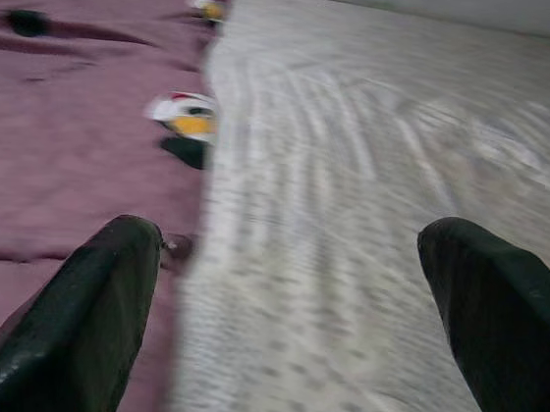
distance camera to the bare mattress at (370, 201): 0.378 m
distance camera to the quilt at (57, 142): 0.323 m
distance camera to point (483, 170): 0.470 m
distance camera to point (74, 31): 0.521 m
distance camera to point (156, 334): 0.219 m
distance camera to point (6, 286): 0.206 m
